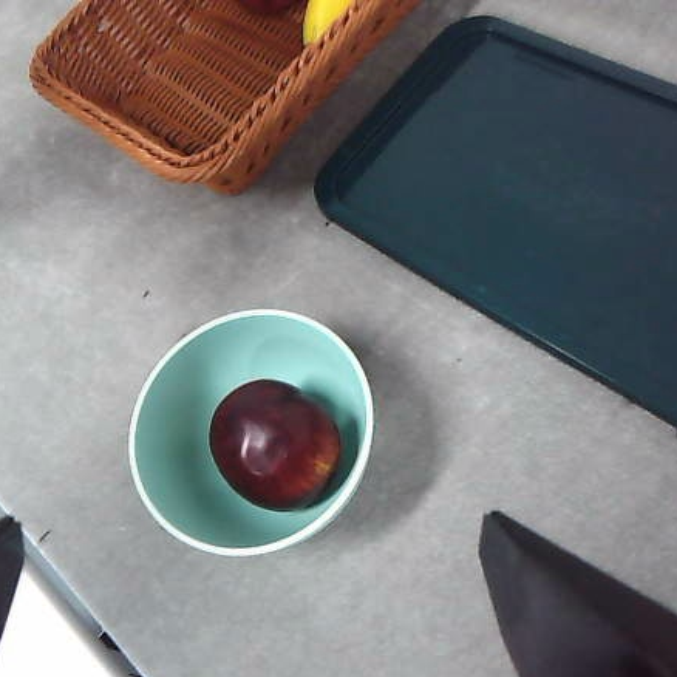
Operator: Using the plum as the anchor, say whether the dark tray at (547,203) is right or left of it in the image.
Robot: right
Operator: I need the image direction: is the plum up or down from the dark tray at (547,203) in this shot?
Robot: down
